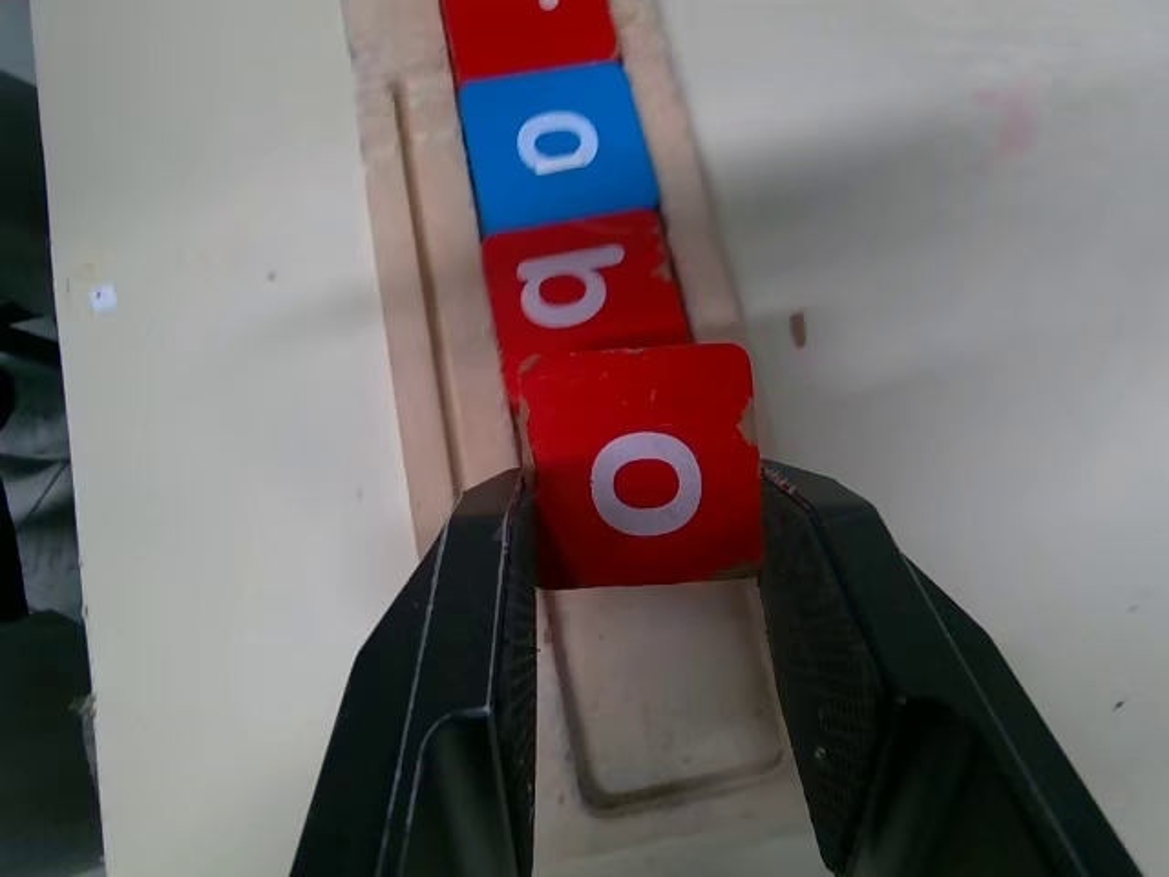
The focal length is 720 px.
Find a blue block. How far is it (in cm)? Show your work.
Position in the image: (558, 154)
Opposite edges: (470, 160), (641, 131)
Apparent size = sqrt((641 - 470)**2 + (160 - 131)**2) = 173 px
Actual size ~ 3.2 cm
Depth = focal length * actual size / apparent size = 720 * 3.2 / 173 = 13.3 cm
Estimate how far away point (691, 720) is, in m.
0.115
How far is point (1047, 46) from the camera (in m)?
0.154
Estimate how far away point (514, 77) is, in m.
0.135
